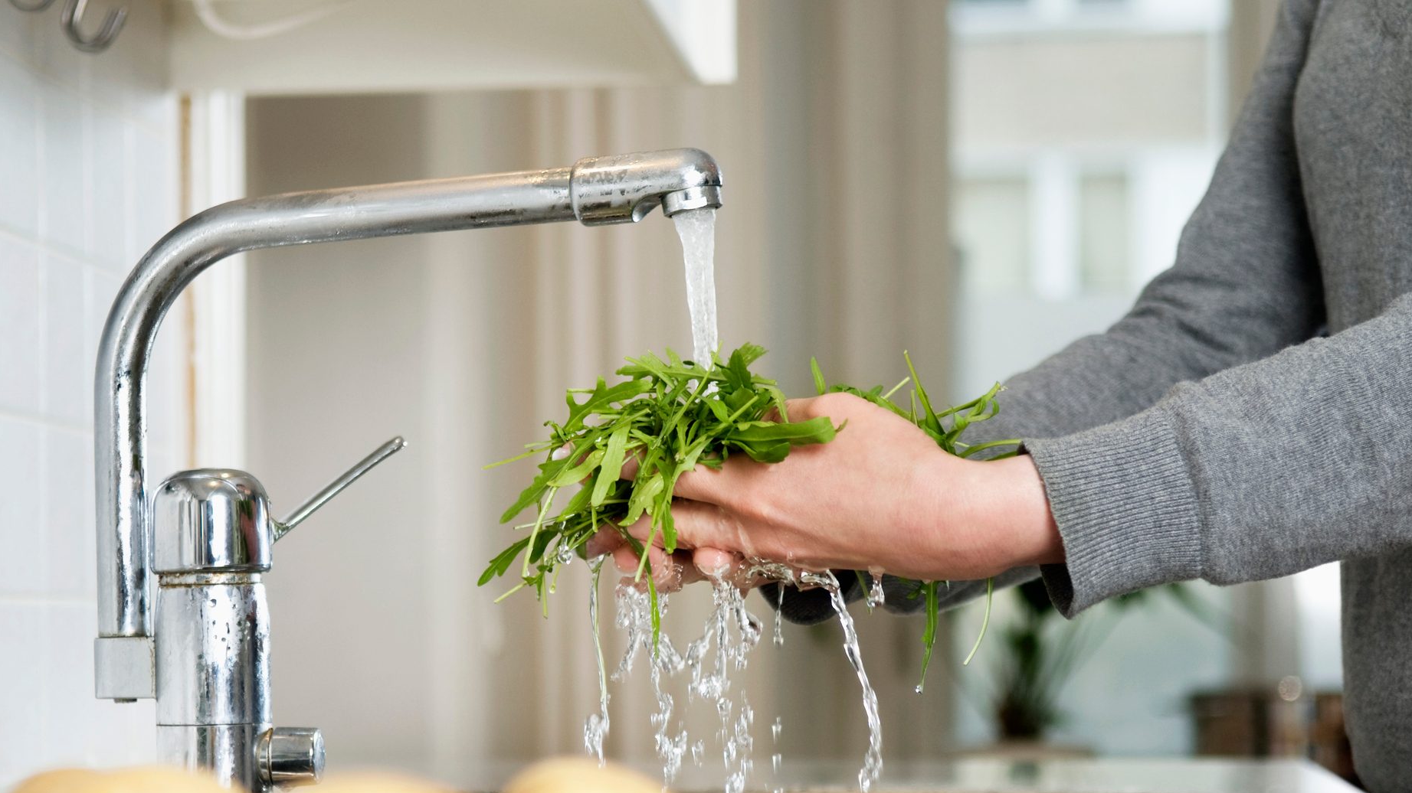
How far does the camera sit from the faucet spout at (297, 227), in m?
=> It's about 1.056 m away.
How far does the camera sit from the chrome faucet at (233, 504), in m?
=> It's about 1.017 m away.
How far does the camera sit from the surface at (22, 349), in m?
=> It's about 1.346 m away.
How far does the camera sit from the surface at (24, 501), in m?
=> It's about 1.347 m away.
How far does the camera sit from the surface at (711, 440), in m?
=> It's about 0.970 m away.
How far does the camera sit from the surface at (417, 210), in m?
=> It's about 1.040 m away.
